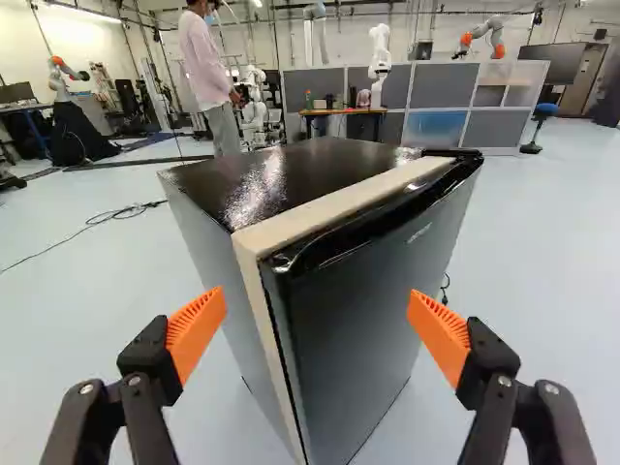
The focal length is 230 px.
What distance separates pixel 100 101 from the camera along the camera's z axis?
558.4cm

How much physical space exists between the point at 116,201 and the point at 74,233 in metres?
0.714

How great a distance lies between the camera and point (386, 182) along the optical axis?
33.8 centimetres

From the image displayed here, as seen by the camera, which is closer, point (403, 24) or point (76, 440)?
point (76, 440)

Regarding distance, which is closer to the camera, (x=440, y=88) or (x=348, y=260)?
(x=348, y=260)

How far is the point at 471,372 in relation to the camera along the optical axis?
11.1cm

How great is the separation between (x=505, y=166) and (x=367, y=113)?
2035 millimetres

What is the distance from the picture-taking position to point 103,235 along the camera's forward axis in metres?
1.883

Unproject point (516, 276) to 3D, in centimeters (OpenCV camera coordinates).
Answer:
(113.2, 19.7, 131.5)

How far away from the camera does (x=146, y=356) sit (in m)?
0.107

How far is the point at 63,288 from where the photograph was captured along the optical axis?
1358mm

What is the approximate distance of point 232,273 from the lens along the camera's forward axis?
299 millimetres

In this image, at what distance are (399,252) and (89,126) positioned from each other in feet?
20.500

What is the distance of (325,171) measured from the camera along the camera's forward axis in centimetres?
39.7

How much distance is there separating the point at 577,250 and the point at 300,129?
317.5cm

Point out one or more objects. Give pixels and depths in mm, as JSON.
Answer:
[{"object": "pale strip", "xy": [256, 280], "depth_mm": 240}]

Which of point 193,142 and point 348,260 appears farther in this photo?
point 193,142

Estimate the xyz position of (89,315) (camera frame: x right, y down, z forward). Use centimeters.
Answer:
(-119.3, 37.9, 117.4)
